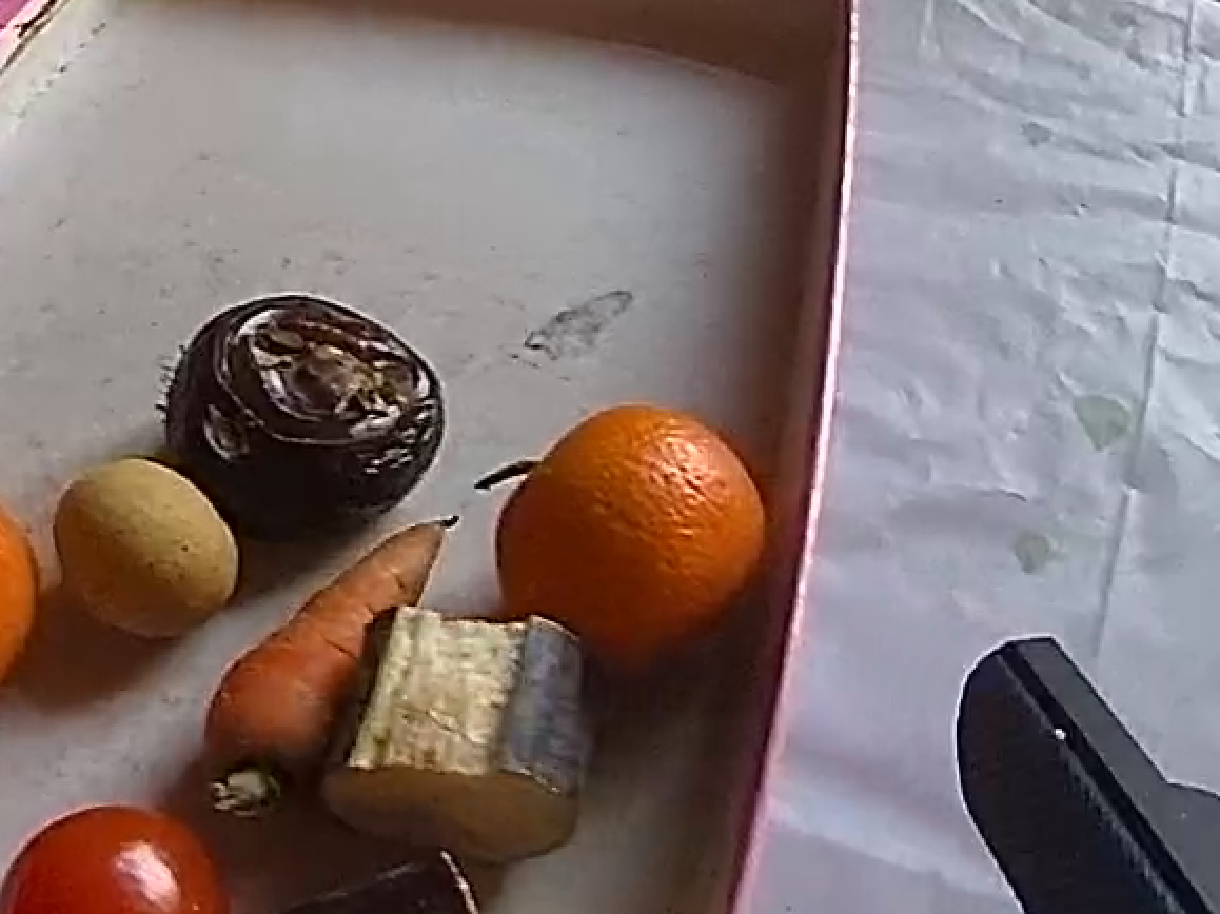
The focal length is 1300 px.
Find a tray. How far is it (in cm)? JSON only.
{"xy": [557, 129], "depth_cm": 28.2}
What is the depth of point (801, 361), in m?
0.22
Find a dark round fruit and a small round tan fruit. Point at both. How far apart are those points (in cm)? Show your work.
Dark round fruit: pixel (300, 415), depth ≈ 19.7 cm
Small round tan fruit: pixel (146, 548), depth ≈ 18.4 cm
Gap in the image plane ≈ 2.8 cm
Depth gap = 19.7 − 18.4 = 1.3 cm
Distance = √(gap in the image plane² + depth gap²) = √(2.8² + 1.3²) = 3.1 cm
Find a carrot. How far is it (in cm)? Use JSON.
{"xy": [274, 710], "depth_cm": 16.6}
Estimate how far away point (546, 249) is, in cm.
25.5
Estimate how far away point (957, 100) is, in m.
0.29
